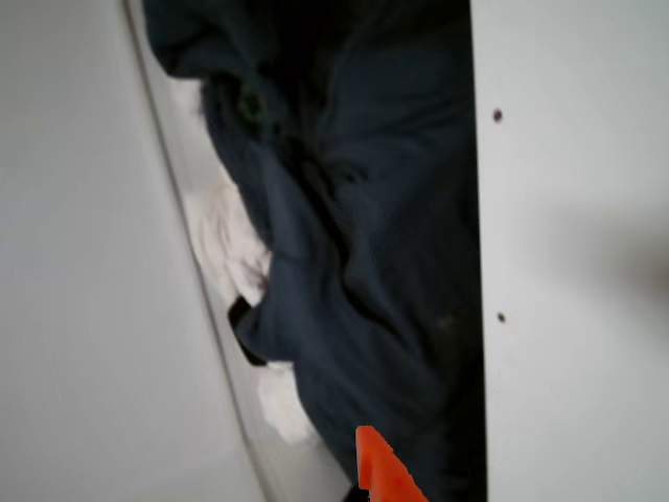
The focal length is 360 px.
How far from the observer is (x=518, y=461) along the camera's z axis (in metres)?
0.307

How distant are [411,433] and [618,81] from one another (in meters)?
0.510

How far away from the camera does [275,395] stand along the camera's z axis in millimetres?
990

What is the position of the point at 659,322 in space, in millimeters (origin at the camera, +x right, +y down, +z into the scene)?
(168, 34, 184)

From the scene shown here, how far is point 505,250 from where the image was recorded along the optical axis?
0.265m

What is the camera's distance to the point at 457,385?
1.515 ft

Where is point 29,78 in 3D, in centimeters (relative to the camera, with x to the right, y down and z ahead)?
(-72.1, -42.2, 84.9)

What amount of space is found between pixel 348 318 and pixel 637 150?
0.381 meters

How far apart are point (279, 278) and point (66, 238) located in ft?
2.313

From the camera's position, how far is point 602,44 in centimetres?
17.7

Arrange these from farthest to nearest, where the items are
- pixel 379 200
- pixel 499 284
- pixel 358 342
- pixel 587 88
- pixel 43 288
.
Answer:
1. pixel 43 288
2. pixel 358 342
3. pixel 379 200
4. pixel 499 284
5. pixel 587 88

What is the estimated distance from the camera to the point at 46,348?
931 mm

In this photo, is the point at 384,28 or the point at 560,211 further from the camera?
the point at 384,28

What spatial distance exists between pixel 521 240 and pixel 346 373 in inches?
14.54

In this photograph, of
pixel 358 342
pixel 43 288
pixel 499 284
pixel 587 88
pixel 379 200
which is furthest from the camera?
pixel 43 288

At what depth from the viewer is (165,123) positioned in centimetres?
97.2

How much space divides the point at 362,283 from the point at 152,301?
2.638 feet

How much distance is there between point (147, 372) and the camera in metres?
1.052

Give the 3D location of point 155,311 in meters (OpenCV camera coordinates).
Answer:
(-0.509, 0.158, 1.045)

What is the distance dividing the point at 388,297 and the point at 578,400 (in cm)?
22.9

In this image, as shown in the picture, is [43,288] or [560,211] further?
[43,288]

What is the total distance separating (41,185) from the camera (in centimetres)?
88.9

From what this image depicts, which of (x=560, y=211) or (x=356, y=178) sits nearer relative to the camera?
(x=560, y=211)
